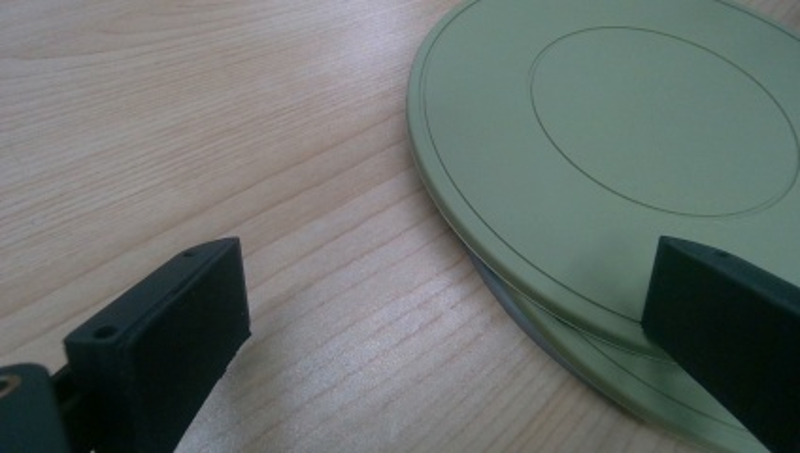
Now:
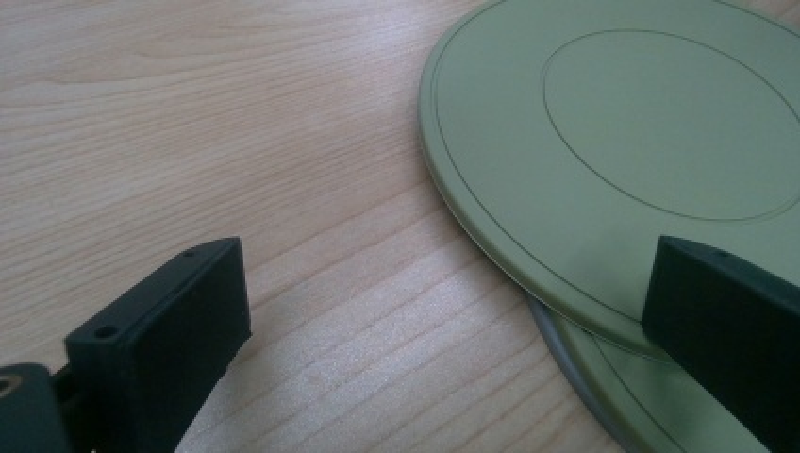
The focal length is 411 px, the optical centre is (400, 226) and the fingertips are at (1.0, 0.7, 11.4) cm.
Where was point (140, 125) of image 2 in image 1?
[102, 93]
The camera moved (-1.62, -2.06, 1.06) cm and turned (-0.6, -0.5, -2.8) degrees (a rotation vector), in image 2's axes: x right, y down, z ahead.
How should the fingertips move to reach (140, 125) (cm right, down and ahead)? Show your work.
Match in image 1: (102, 93)
Lens distortion: small
Corrected for the turn = (102, 93) rotated by (0.6, 0.5, 2.8) degrees = (113, 75)
Parallax in y = 75 - 125 = -50 px
Pixels from centre = 75 - 226 = -151 px
Depth = (focal length · move down - pixels from centre · move ahead) / parallax = (411 · (-2.06) - (-151) · 1.06) / (-50) = (-846.66 - (-160.06)) / (-50) = -686.6 / (-50) = 13.7 cm
Right of the camera = (x - centre x) · depth / focal length = (140 - 400) · 13.7 / 411 = -8.7 cm
Down from the camera = (y - centre y) · depth / focal length = (125 - 226) · 13.7 / 411 = -3.4 cm
Offset = (right, down, depth) - fingertips = (-8.7, -3.4, 13.7) - (1.0, 0.7, 11.4) = (-9.7, -4.1, 2.3) cm
Would closing now pinch that exact spot? no
